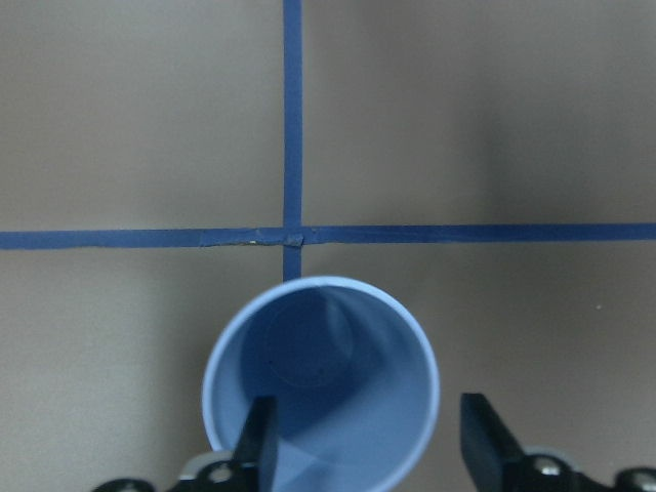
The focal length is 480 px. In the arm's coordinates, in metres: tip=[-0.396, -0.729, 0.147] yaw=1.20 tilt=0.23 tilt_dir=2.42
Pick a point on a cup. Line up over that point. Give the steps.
Cup: pixel (331, 345)
Spot straight below the gripper: (336, 363)
Error right in the image ≈ -0.002 m
Error up in the image ≈ 0.011 m
Image right, in the arm's axes = (cos(yaw), sin(yaw)) = (cos(1.20), sin(1.20)) = (0.362, 0.932)
Image up, in the arm's axes = (-sin(yaw), cos(yaw)) = (-0.932, 0.362)
Move = error right × image right + error up × image up = -0.002 × (0.362, 0.932) + 0.011 × (-0.932, 0.362) = (-0.011, 0.002) m
Target = tip + move = (-0.396, -0.729) + (-0.011, 0.002) = (-0.407, -0.727) m
Length of the move = √((-0.011)² + 0.002²) = 0.011 m
Lined up to begin with (within 0.02 m)? 0.011 < 0.02, so yes
